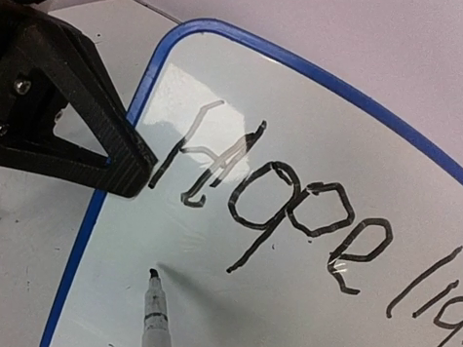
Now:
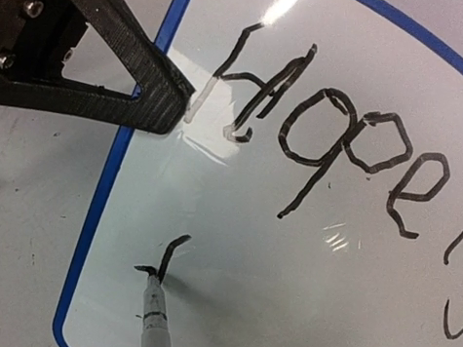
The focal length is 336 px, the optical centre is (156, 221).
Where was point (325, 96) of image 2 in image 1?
[271, 169]
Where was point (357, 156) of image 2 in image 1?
[299, 221]
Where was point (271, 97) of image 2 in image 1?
[223, 169]
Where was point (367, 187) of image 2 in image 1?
[309, 249]
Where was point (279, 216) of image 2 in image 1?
[228, 271]
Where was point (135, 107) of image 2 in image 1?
[107, 174]
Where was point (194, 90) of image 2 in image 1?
[157, 160]
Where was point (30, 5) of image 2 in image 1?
[20, 84]
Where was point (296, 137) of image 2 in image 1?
[244, 204]
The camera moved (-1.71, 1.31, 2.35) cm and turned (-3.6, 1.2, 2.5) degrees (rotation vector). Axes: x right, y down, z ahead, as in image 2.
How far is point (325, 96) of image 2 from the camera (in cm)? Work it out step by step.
Match in image 1: (271, 169)
Lens distortion: too large to triangulate
Estimated depth ≈ 10.2 cm
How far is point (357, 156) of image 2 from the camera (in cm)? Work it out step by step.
Match in image 1: (299, 221)
Lens distortion: too large to triangulate
Estimated depth ≈ 10.5 cm
